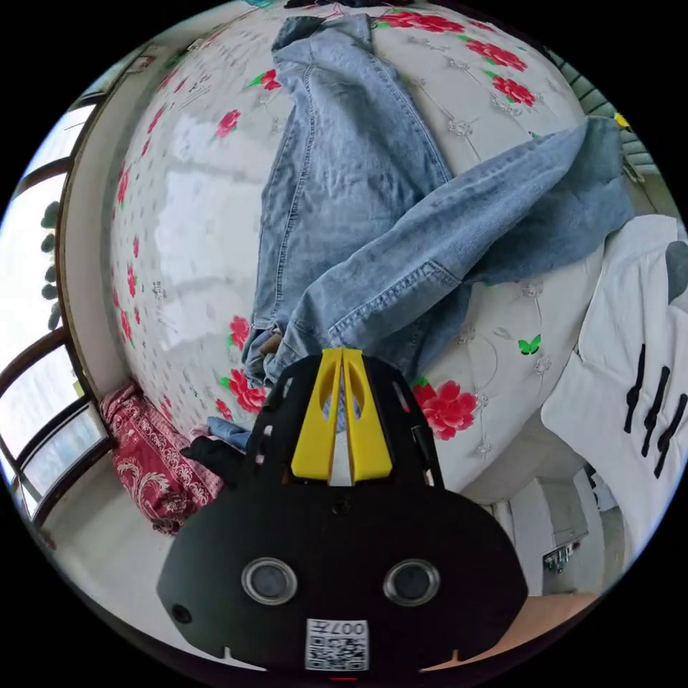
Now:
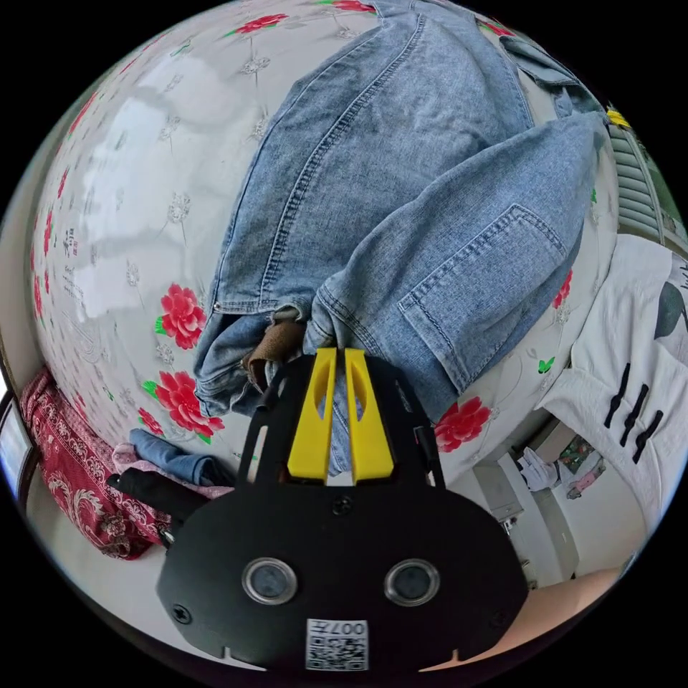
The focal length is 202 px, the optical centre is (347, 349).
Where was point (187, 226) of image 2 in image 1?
[237, 283]
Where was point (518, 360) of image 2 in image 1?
[485, 342]
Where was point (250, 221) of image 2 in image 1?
[262, 281]
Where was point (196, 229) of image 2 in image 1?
[242, 285]
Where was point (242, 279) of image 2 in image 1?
[264, 310]
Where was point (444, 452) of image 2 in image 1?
[439, 439]
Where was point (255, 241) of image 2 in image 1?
[267, 290]
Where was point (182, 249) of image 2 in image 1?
[237, 295]
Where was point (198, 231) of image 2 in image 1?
[243, 285]
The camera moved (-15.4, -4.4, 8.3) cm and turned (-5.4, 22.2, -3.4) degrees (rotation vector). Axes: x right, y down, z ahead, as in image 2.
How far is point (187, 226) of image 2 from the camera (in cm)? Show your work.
In image 1: (237, 283)
Lens distortion: too large to triangulate
Depth ≈ 14.9 cm
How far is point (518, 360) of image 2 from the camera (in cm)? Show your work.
In image 1: (485, 342)
Lens distortion: too large to triangulate
Depth ≈ 22.8 cm
